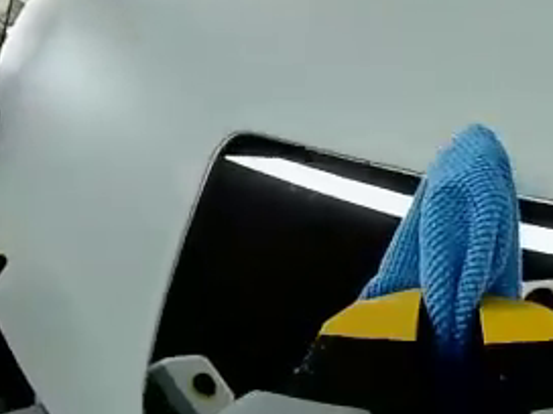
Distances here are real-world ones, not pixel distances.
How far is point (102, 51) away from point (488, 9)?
0.948ft

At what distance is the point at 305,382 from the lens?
0.08 meters

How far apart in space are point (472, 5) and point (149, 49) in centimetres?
21.1

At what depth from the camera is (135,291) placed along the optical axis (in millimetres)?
217

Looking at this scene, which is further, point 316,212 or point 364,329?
point 316,212

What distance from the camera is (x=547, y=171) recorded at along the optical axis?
0.395ft

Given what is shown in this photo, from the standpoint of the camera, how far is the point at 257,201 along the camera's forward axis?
180 mm

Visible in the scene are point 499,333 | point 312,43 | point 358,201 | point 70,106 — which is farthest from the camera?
point 70,106

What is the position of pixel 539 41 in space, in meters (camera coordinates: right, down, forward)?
(0.099, -0.062, 0.131)

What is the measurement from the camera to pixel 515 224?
9.4 centimetres

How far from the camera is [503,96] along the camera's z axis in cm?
13.5

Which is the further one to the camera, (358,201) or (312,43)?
(312,43)

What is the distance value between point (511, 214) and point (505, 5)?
4.16 inches

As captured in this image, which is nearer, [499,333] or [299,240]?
[499,333]

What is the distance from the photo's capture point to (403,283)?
10.4 centimetres

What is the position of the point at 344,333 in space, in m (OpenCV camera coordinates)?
(0.013, 0.027, 0.087)

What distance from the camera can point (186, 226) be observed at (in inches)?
7.89

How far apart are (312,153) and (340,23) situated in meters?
0.07

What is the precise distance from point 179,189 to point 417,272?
14.2 cm

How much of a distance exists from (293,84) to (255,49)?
39 millimetres

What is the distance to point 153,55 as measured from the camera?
0.870 feet

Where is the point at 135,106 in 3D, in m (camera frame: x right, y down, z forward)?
(-0.093, -0.057, 0.259)

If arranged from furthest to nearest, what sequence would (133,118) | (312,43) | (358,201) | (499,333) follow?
(133,118)
(312,43)
(358,201)
(499,333)
